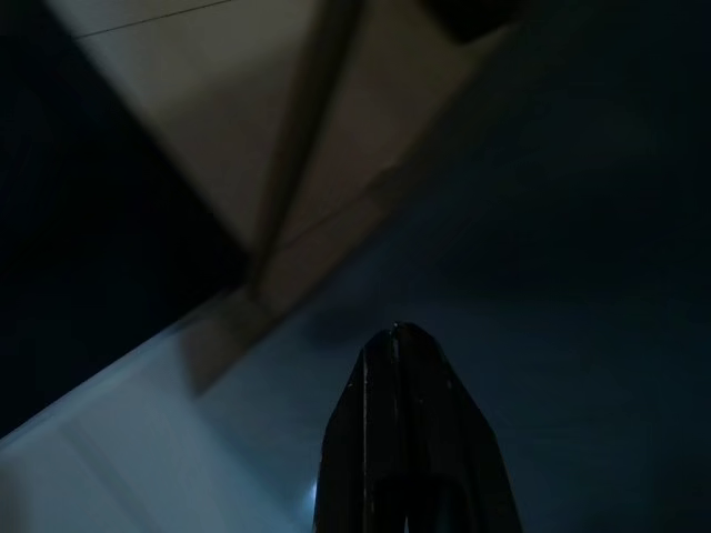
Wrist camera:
Q1. Work out how far point [113, 460] is from the camera's viewpoint.
A1. 69.4 centimeters.

Q2. i need the depth for point [154, 333]
A2. 80.6 centimeters.

Q3. Point [199, 305] vs point [370, 378]: is the first one nearer the camera? Answer yes or no.
A3. No.

Q4. From the camera's point of view, how much farther is point [118, 466] than point [431, 451]?
A4. 62.0 centimeters.

Q5. I'm checking: point [91, 77] further than 60 centimeters from the camera? Answer yes or no.
A5. Yes.

